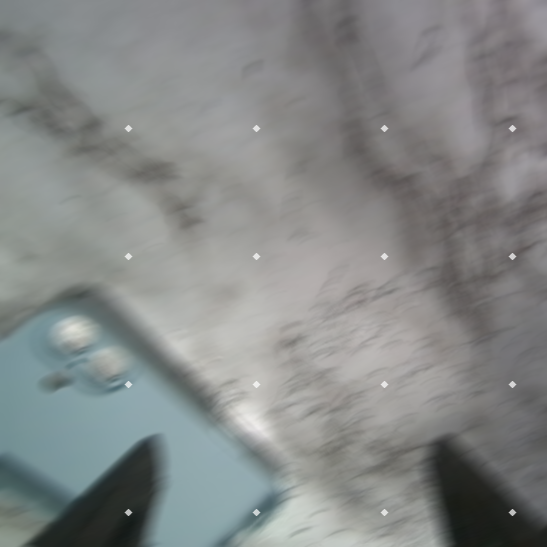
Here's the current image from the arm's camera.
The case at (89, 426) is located 4.0 in from the end effector's fingertips.
